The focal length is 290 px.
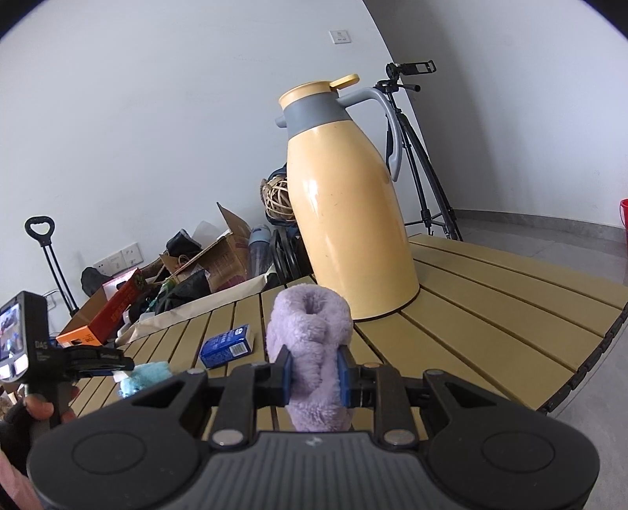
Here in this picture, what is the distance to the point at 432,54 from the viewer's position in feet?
5.833

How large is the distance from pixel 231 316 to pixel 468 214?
2.547 m

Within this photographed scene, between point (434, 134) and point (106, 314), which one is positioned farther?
point (434, 134)

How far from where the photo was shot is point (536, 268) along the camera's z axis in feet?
1.062

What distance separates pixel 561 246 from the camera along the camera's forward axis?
1.334 meters

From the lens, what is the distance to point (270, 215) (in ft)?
3.557

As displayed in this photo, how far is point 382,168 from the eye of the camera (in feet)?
1.095

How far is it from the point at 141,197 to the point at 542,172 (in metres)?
2.441

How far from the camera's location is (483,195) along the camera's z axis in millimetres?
2157

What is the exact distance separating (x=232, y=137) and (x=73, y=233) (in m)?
0.866

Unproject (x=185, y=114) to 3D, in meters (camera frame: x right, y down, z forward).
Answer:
(-0.550, -0.713, 0.995)

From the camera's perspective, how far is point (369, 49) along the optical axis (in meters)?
1.088

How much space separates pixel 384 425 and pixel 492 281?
361 millimetres

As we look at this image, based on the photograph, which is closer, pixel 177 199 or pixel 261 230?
pixel 261 230

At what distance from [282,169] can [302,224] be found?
0.762m

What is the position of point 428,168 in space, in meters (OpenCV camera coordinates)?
(0.437, -0.445, 1.011)

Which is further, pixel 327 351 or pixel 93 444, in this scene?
pixel 327 351

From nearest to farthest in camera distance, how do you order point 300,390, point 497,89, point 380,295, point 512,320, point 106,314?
point 300,390 → point 512,320 → point 380,295 → point 106,314 → point 497,89

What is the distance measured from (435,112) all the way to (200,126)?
2.123 m

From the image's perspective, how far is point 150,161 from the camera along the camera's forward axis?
101.0 cm

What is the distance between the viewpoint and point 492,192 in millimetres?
2046

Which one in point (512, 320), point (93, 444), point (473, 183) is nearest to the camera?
point (93, 444)

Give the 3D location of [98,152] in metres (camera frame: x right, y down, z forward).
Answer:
(-0.969, -0.584, 0.932)
